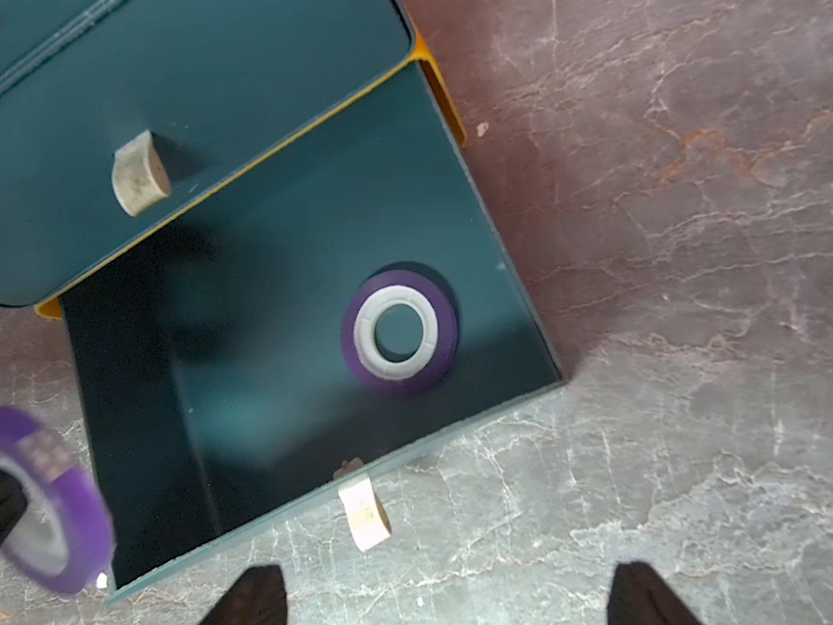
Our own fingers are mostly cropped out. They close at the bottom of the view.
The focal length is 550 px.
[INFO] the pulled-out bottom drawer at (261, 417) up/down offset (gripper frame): Down by 3.3 in.
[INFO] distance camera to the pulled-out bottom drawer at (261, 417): 10.5 in.
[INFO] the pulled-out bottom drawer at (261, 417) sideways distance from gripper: Left by 3.5 in.
